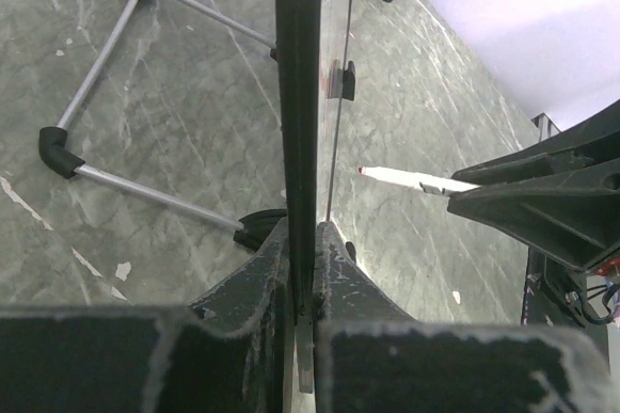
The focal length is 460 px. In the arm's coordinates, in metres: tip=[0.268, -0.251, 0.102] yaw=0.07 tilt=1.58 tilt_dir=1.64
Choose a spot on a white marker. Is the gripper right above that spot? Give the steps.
White marker: pixel (438, 186)
Spot straight below the gripper: (186, 322)
Gap right in the picture ≈ 0.094 m
Gap up in the picture ≈ 0.075 m
Picture right, in the arm's axes = (cos(yaw), sin(yaw)) = (cos(0.07), sin(0.07)) = (0.998, 0.070)
Picture up, in the arm's axes = (-sin(yaw), cos(yaw)) = (-0.070, 0.998)
Move = gap right · picture right + gap up · picture up = 0.094 · (0.998, 0.070) + 0.075 · (-0.070, 0.998) = (0.089, 0.081) m
Target = tip + move = (0.268, -0.251) + (0.089, 0.081) = (0.357, -0.170) m
Length of the move = √(0.089² + 0.081²) = 0.120 m
Lined up (within 0.02 m)? 0.120 ≥ 0.02, so no
